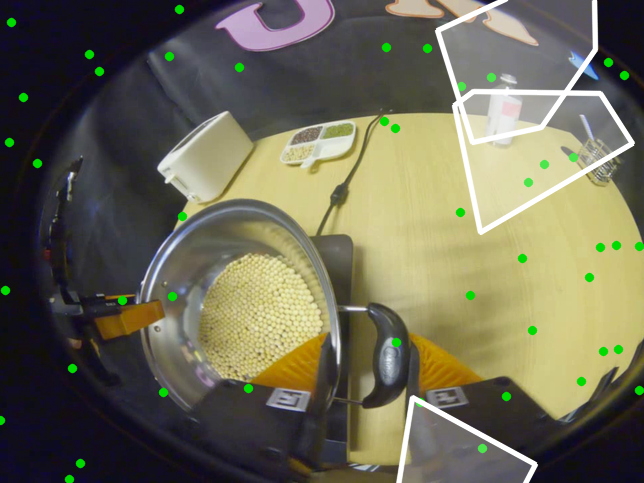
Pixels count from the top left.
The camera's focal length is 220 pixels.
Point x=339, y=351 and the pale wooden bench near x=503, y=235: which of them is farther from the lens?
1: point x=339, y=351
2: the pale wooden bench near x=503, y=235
2

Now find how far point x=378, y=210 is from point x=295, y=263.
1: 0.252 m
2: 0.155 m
2

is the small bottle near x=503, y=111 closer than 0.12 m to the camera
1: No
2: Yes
1

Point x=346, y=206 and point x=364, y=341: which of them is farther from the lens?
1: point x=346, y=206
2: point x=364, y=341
1

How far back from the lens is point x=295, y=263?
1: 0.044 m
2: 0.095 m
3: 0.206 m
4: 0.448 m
3

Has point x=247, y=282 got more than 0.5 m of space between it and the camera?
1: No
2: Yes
1

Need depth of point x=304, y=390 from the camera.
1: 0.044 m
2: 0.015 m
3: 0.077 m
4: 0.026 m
3

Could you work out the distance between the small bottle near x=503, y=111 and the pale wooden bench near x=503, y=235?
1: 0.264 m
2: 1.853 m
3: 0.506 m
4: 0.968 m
1

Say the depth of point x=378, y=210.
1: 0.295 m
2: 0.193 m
1

